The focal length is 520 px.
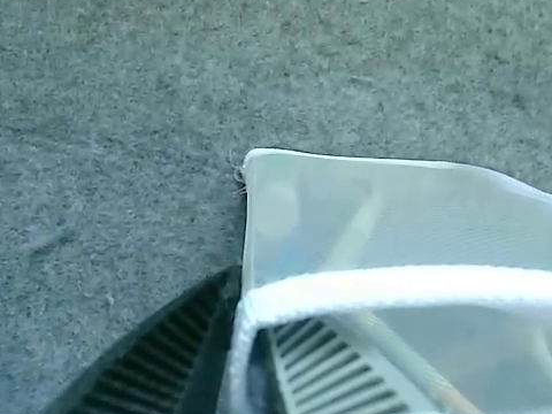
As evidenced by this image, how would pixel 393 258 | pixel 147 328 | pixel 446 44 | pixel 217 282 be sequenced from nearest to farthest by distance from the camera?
pixel 147 328, pixel 217 282, pixel 393 258, pixel 446 44

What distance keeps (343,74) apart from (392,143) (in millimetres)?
49

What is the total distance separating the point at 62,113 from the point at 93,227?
0.067 metres

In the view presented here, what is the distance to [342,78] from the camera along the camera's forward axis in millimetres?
304

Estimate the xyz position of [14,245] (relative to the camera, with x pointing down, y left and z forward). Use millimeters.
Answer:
(21, 146, 286)

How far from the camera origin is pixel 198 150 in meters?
0.296

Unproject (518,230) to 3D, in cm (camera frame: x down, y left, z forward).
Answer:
(1.3, -13.6, 29.9)

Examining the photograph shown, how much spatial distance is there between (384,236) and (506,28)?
147 millimetres

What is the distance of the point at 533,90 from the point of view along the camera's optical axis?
1.017 ft

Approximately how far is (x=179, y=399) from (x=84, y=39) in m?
0.261

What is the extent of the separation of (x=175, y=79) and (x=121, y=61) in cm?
3.3

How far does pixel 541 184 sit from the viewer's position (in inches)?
11.98

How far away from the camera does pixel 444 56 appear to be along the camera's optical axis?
308 millimetres

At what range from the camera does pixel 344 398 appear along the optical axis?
0.090m

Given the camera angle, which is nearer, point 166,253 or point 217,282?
point 217,282

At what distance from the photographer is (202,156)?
0.969ft

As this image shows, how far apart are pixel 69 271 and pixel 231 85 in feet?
0.458

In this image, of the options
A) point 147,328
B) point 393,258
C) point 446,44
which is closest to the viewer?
point 147,328

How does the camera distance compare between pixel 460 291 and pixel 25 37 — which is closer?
pixel 460 291

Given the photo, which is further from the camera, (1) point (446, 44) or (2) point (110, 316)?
(1) point (446, 44)

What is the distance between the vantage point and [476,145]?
1.002ft

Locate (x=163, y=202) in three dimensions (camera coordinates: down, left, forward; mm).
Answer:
(-2, 64, 292)

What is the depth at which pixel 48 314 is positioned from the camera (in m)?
0.284
